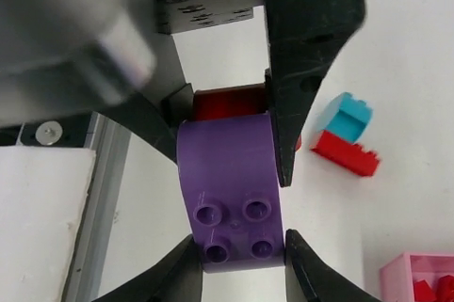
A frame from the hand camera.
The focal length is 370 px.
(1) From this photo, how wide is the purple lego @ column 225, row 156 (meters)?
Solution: Around 0.031 meters, I'd say.
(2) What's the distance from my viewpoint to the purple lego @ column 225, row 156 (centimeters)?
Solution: The camera is 11.8 centimeters from the purple lego @ column 225, row 156.
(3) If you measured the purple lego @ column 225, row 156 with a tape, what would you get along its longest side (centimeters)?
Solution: 5.6 centimeters or so.
